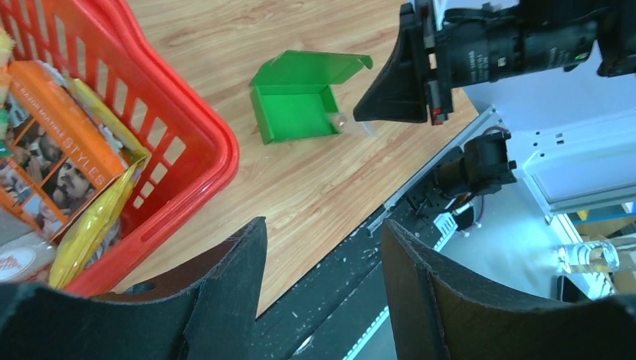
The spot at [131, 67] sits 7.3in from the camera.
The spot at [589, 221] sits 45.5in from the camera.
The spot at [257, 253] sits 5.0in from the camera.
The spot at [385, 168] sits 22.5in from the camera.
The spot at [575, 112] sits 26.9in from the camera.
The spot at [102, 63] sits 8.6in from the camera.
